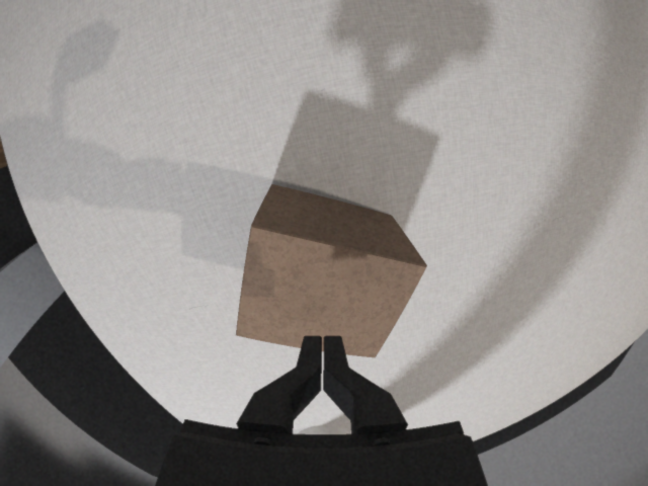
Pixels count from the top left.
By how much, and which way, is the spot at (225, 294) off to the side of the gripper?
3.5 inches to the left.
State the lateral offset of the spot at (127, 307) with respect to the gripper tips.
8.4 inches to the left.
move needed by the fingertips to reach the box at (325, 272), gripper frame
0.1 inches to the right; 0.7 inches up; 1.4 inches forward.
